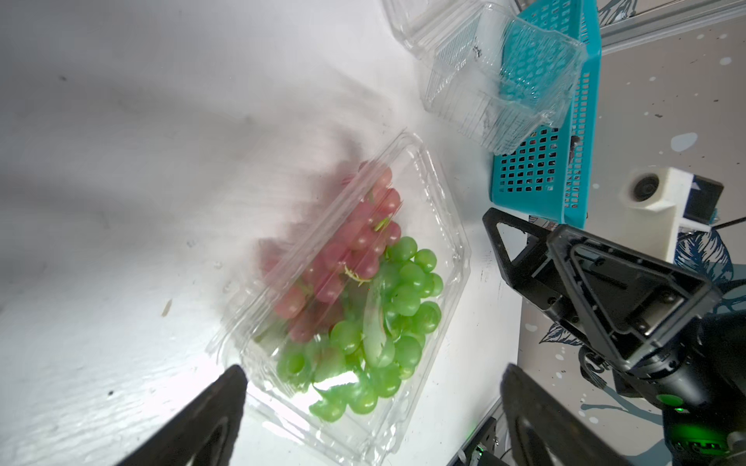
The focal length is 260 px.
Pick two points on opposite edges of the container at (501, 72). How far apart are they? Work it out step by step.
Physical span ≈ 16.6 cm
Edge pixels: (394, 34), (567, 109)
Apparent span = √((567 - 394)² + (109 - 34)²) = 189 px
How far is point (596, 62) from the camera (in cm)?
50.7
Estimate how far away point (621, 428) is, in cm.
52.6
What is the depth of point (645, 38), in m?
0.526
